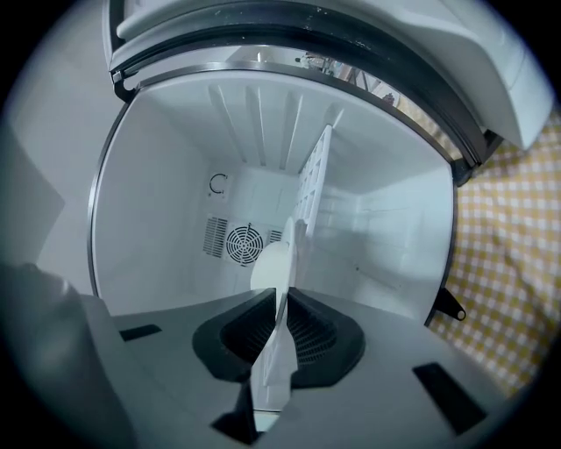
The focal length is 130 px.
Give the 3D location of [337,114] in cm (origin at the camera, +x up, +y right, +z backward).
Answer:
(10.7, 5.5, -10.1)

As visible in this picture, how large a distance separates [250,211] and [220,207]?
68 mm

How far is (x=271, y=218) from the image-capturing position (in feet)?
0.924

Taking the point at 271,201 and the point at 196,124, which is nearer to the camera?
the point at 196,124

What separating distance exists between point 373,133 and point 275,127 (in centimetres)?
11.2

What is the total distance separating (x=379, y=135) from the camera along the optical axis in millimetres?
106

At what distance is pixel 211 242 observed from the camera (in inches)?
10.92

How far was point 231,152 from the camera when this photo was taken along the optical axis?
0.717ft

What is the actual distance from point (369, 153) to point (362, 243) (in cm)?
18.9

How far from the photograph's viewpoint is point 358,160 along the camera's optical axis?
0.163 metres

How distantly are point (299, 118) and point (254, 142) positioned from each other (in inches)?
3.37

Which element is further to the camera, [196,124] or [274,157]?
[274,157]

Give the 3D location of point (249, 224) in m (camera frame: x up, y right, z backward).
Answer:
(-0.001, -0.066, -0.276)

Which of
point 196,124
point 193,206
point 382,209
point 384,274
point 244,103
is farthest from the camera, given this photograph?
point 193,206

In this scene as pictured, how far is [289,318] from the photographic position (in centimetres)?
9.4

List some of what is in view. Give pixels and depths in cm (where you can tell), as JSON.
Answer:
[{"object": "round fan vent", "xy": [244, 245], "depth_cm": 27.1}, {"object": "plate", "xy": [273, 264]}, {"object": "yellow checked mat", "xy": [513, 255]}]

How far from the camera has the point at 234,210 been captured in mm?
278

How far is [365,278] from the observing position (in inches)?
8.86
